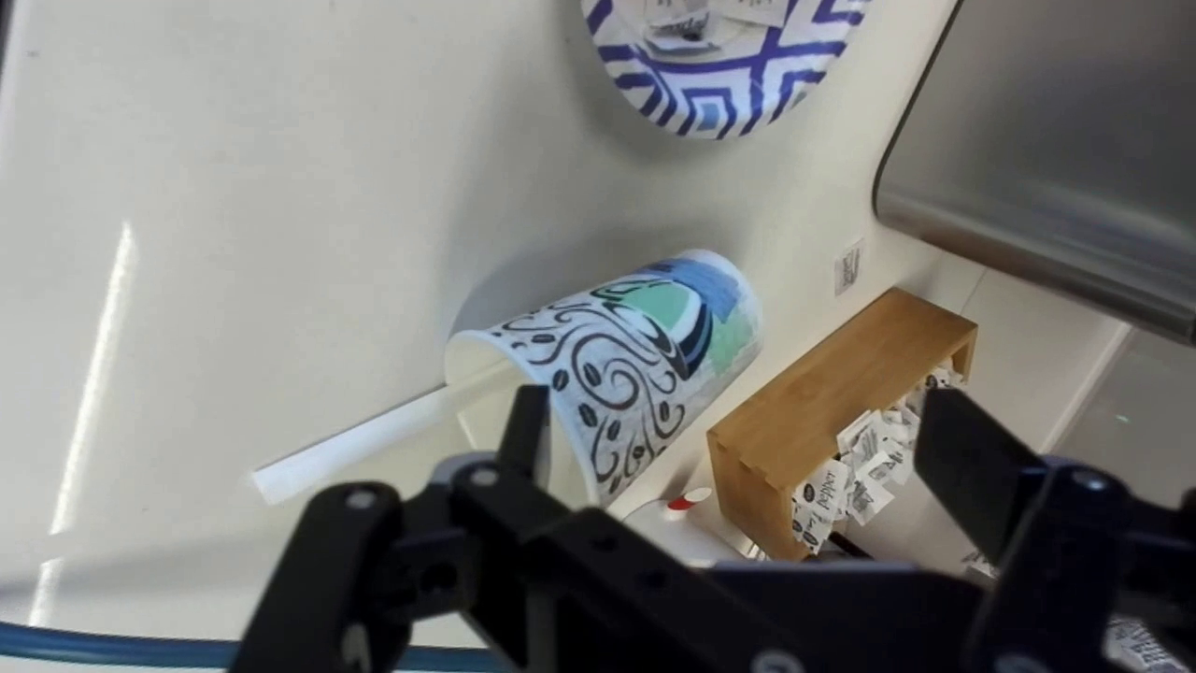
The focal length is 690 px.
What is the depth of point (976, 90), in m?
0.351
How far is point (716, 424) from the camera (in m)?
0.409
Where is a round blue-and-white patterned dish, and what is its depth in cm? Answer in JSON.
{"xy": [712, 94], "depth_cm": 25.2}
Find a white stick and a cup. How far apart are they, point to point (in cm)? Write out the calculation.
White stick: at (318, 461), depth: about 25.4 cm
Cup: at (641, 344), depth: about 24.0 cm
Offset in the image plane: about 12.7 cm
Depth offset = 25.4 - 24.0 = 1.4 cm
Total distance = sqrt(offset in the image plane^2 + depth offset^2) = sqrt(12.7^2 + 1.4^2) = 12.8 cm
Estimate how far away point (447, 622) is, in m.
0.350
